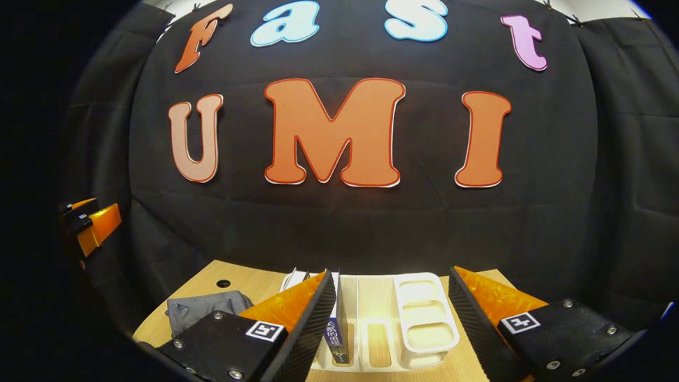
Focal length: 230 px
Which is at less depth: pixel (273, 206) or pixel (413, 61)? Format: JSON

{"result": "pixel (413, 61)"}

Does the camera see pixel (372, 20) at a greater distance than pixel (209, 191)? Format: JSON

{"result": false}

Of pixel (285, 49) and pixel (470, 238), which sits deeper in the scene? Format: JSON

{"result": "pixel (470, 238)"}

How far is pixel (228, 50) from where the picture was taken (cm)? Format: JSON

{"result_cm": 50.7}

Measure how far pixel (228, 50) and pixel (273, 206) are from each other. Answer in cm. Format: JSON

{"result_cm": 58.2}

